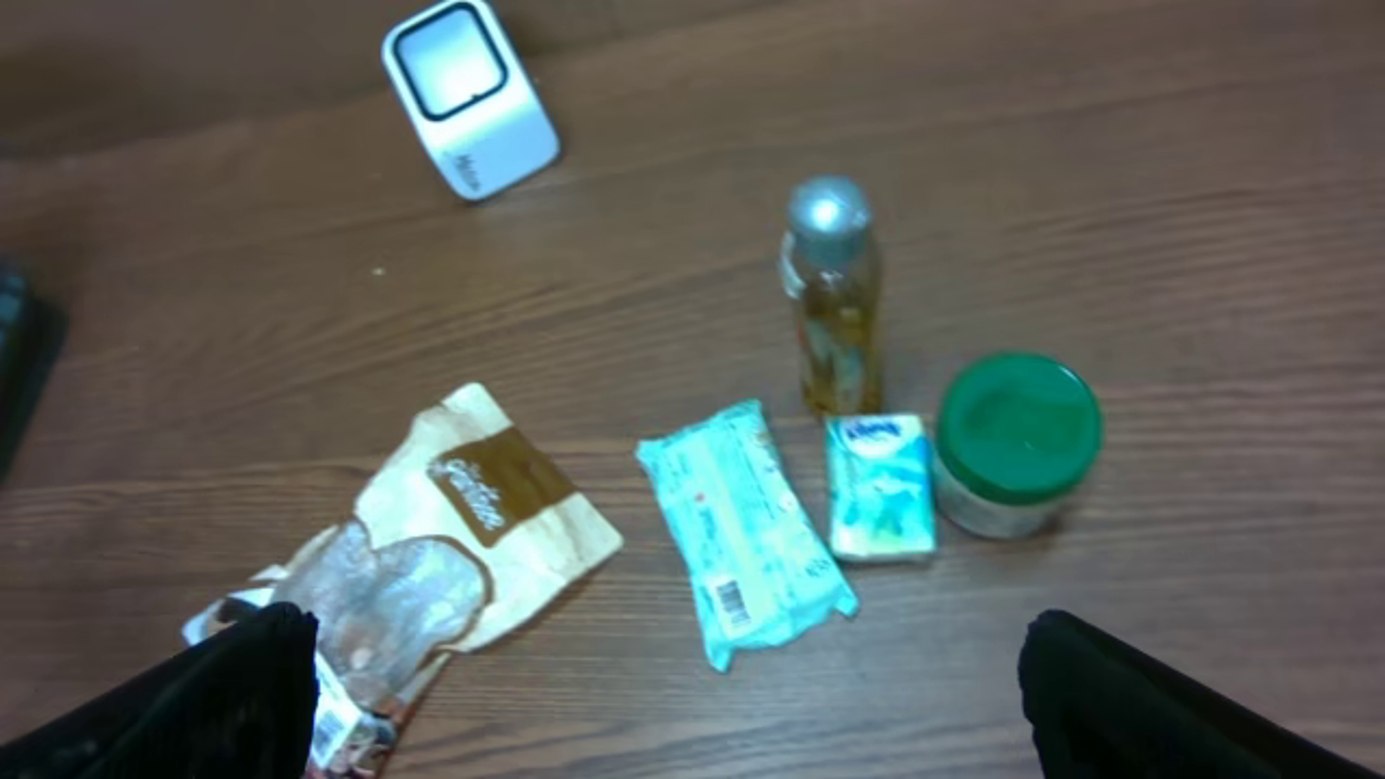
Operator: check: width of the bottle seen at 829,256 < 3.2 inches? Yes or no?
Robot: yes
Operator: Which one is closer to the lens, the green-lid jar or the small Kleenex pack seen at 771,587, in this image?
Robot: green-lid jar
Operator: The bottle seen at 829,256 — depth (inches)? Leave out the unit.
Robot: 11.1
